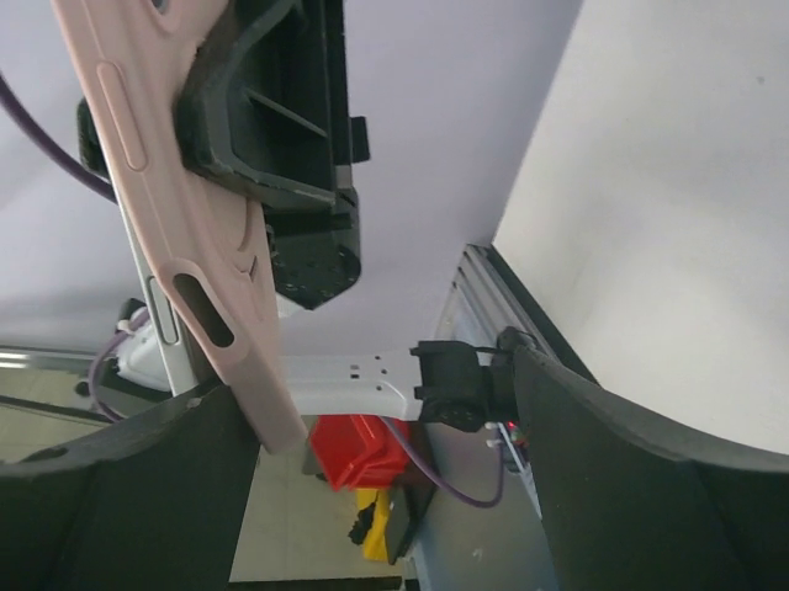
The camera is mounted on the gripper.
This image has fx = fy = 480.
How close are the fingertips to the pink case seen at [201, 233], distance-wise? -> 7.4 cm, roughly.
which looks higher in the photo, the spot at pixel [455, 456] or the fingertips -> In the photo, the fingertips appear higher than the spot at pixel [455, 456].
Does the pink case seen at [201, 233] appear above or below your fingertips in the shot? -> The pink case seen at [201, 233] appears above the fingertips in the shot.
